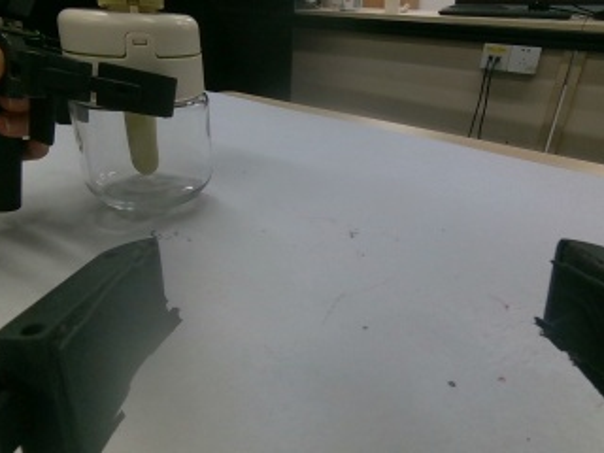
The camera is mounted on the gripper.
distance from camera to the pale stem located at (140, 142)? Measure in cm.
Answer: 25.7 centimetres
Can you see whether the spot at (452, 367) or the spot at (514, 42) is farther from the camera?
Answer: the spot at (514, 42)
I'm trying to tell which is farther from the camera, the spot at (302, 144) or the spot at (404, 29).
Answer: the spot at (404, 29)
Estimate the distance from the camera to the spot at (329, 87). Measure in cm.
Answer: 165.2 centimetres
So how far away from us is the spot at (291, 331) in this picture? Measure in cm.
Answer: 19.7 centimetres
